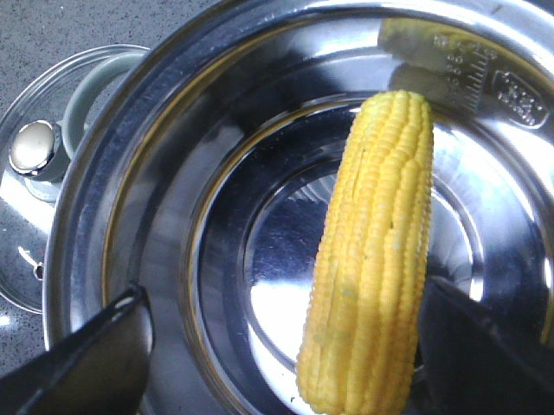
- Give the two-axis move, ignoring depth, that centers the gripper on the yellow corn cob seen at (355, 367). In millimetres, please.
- 29 mm to the right; 49 mm down
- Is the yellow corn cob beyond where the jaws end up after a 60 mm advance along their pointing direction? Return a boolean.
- False
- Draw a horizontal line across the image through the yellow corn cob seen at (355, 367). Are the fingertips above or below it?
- Above
